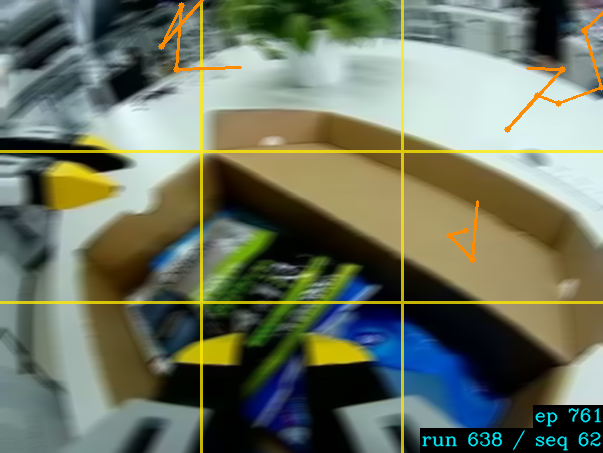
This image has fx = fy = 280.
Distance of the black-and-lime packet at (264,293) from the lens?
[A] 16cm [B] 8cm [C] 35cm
[A] 16cm
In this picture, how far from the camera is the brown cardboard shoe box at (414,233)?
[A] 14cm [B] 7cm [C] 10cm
[A] 14cm
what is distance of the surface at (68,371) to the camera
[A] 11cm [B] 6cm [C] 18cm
[C] 18cm
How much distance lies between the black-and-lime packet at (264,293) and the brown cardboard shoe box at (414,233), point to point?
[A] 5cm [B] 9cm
[B] 9cm
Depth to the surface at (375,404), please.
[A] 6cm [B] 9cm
[A] 6cm
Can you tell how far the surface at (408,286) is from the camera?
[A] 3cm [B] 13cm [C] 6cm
[B] 13cm
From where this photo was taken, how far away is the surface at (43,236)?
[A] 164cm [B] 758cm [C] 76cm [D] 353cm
[A] 164cm
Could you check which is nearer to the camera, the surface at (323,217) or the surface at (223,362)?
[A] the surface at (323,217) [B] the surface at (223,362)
[B] the surface at (223,362)
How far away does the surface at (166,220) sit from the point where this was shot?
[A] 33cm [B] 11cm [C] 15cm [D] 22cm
[D] 22cm
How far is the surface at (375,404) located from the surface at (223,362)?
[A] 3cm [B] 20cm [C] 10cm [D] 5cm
[D] 5cm
